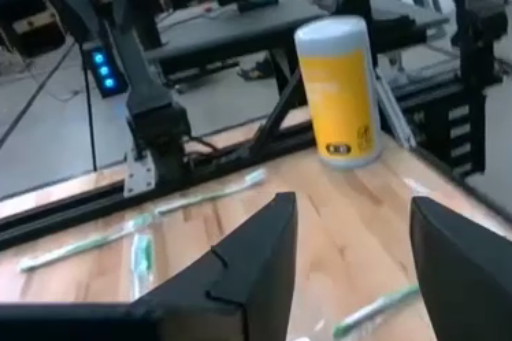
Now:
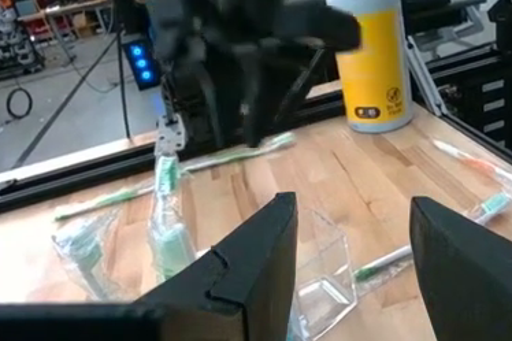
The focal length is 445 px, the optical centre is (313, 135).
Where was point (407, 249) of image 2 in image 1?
[382, 304]
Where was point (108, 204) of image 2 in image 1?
[78, 253]
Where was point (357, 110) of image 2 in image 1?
[329, 146]
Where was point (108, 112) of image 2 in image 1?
[70, 123]
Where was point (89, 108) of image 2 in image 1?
[49, 118]
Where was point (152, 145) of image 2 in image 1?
[121, 184]
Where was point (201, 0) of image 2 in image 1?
moved
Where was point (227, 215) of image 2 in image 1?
hidden
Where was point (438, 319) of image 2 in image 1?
on the gripper
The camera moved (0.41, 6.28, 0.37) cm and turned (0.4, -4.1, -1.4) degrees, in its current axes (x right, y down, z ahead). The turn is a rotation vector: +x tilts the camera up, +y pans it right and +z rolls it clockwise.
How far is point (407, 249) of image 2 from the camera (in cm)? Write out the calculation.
In image 1: (382, 304)
Lens distortion: small
Corrected for the turn = (382, 304) rotated by (-0.4, 4.1, 1.4) degrees = (411, 312)
Parallax in y = 312 - 249 = 63 px
Pixels from centre = 312 - 135 = 177 px
Depth = (focal length * move down - pixels from centre * move ahead) / parallax = (445 * 6.28 - 177 * 0.37) / 63 = (2794.6 - 65.49) / 63 = 2729.11 / 63 = 43.3 cm
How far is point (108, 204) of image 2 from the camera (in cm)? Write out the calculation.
In image 1: (78, 253)
Lens distortion: small
Corrected for the turn = (78, 253) rotated by (-0.4, 4.1, 1.4) degrees = (114, 247)
Parallax in y = 247 - 204 = 43 px
Pixels from centre = 247 - 135 = 112 px
Depth = (focal length * move down - pixels from centre * move ahead) / parallax = (445 * 6.28 - 112 * 0.37) / 43 = (2794.6 - 41.44) / 43 = 2753.16 / 43 = 64.0 cm
